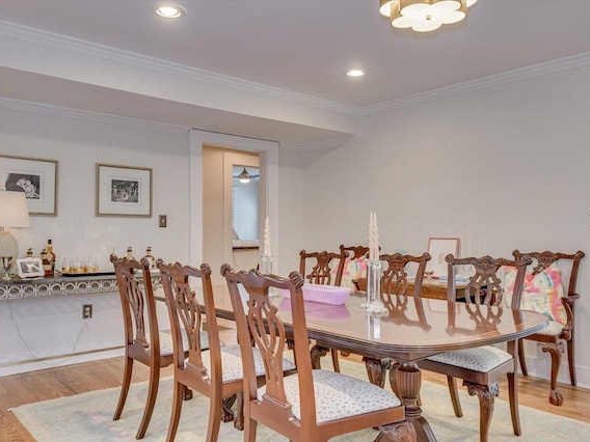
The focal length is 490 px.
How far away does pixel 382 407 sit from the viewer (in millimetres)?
1777

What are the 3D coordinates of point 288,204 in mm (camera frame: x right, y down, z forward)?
(-76, -184, 5635)

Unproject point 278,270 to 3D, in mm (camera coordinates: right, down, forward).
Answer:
(-179, 553, 5531)

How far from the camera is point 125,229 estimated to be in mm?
4492

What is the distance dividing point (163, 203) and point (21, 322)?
155cm

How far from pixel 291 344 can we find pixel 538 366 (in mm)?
1929

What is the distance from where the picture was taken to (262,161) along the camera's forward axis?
553cm

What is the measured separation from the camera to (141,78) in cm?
362

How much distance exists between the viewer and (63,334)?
414 cm

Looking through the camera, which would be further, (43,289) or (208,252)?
(208,252)

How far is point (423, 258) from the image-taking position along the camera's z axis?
2.99 meters

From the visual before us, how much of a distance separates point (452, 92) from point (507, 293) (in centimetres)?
181

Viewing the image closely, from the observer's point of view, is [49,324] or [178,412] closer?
[178,412]

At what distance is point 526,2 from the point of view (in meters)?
2.73

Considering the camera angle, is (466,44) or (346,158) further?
(346,158)

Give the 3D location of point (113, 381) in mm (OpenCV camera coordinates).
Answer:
(-1326, 1175, 3634)

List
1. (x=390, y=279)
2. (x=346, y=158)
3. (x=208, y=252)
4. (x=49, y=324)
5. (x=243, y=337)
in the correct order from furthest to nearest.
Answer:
(x=208, y=252) → (x=346, y=158) → (x=49, y=324) → (x=390, y=279) → (x=243, y=337)

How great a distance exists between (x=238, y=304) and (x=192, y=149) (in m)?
3.28

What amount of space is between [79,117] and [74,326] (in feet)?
5.81

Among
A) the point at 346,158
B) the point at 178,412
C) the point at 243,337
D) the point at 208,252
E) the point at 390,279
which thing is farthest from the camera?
the point at 208,252

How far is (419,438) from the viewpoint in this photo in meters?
2.08

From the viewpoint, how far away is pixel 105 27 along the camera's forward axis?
3.07 metres

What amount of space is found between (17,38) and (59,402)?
2.30 metres
